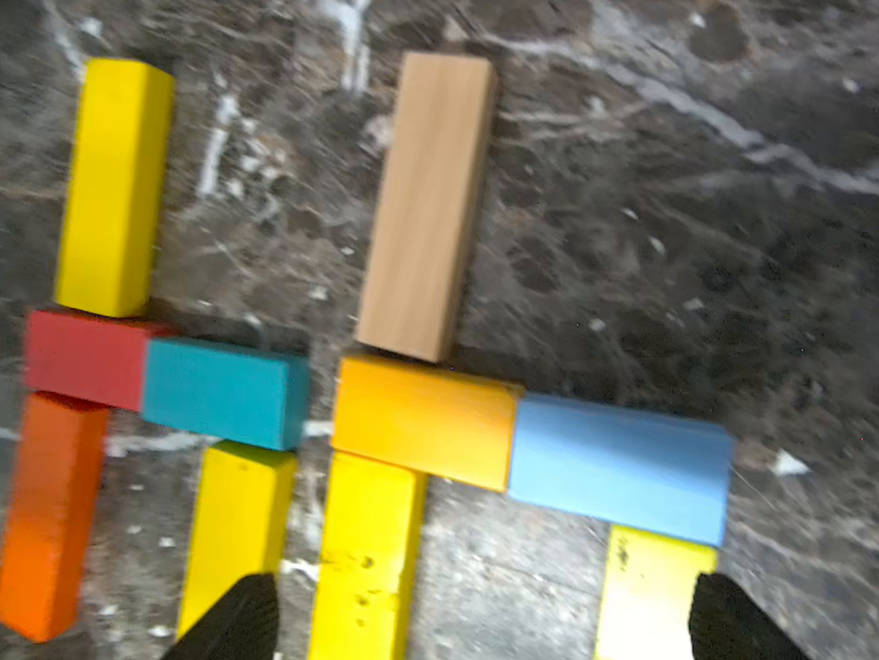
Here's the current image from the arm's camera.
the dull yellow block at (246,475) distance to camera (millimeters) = 186
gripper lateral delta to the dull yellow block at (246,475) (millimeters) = left by 82
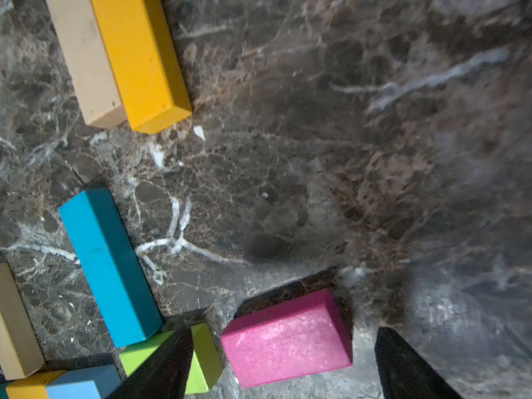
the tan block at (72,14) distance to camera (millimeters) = 119
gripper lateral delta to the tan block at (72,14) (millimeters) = left by 111
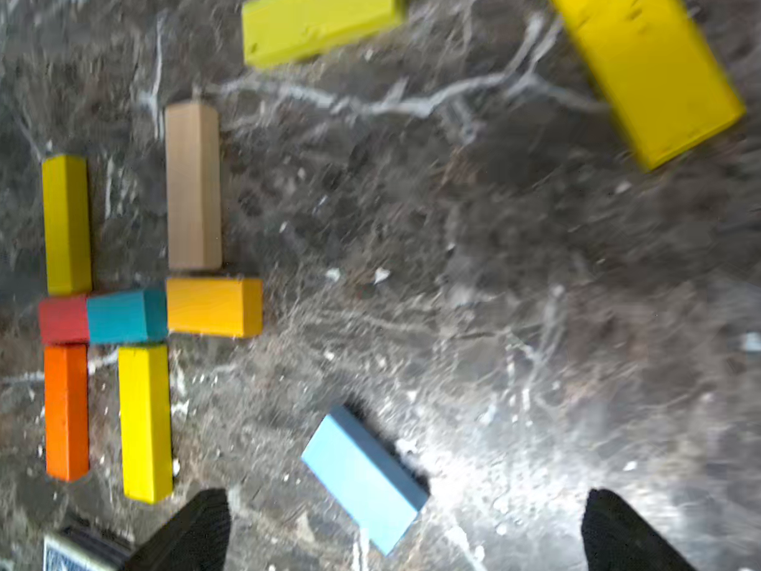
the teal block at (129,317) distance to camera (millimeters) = 265
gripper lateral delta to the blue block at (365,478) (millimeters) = left by 19
